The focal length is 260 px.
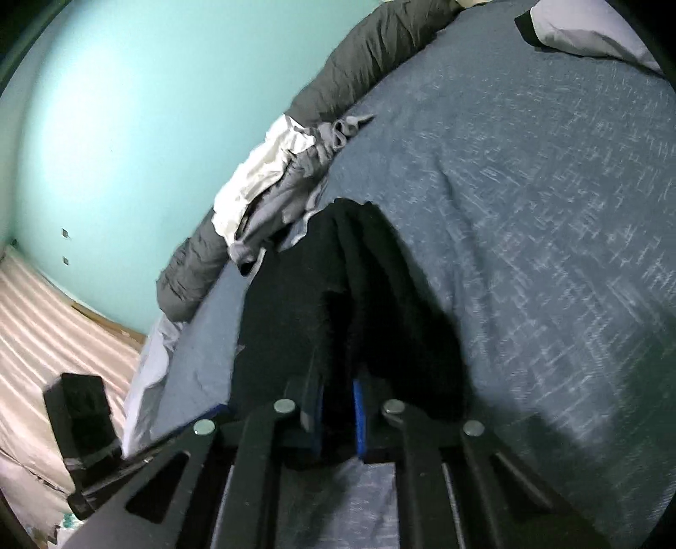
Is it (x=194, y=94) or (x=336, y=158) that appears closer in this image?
(x=336, y=158)

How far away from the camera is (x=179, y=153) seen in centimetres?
97.5

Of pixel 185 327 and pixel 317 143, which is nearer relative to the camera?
pixel 317 143

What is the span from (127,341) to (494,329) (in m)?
2.305

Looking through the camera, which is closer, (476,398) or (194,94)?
(476,398)

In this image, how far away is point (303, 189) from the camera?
511 mm

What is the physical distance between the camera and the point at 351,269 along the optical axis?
0.605 ft

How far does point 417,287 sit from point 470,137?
0.585ft

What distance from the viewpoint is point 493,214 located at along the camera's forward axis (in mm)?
159

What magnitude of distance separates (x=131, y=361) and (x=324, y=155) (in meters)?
2.001

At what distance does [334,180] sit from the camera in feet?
1.561

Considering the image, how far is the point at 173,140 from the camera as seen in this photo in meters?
0.926

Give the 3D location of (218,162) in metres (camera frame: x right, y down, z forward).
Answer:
(-0.570, -0.610, 1.045)

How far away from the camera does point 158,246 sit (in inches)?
50.00

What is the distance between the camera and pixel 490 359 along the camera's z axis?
12.0cm

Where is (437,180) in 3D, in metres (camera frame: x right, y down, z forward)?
(0.099, -0.107, 0.225)

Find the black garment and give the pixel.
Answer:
(372, 287)

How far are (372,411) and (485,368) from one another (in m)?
0.081
